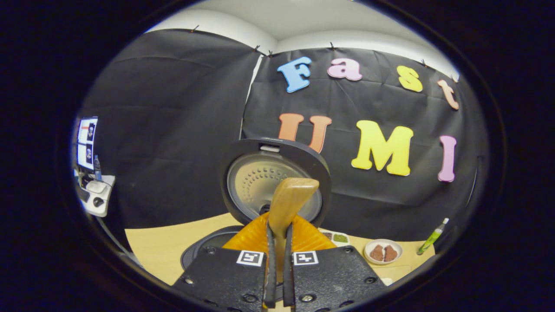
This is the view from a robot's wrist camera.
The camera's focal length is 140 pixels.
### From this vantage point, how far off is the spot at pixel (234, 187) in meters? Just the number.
0.275

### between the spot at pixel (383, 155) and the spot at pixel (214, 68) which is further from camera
spot at pixel (214, 68)

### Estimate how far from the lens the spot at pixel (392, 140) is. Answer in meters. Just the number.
0.537

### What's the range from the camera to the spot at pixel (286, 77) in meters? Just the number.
0.809

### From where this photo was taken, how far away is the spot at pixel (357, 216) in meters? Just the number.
0.589

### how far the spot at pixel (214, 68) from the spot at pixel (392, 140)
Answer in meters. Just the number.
1.182

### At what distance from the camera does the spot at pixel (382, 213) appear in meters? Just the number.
0.520

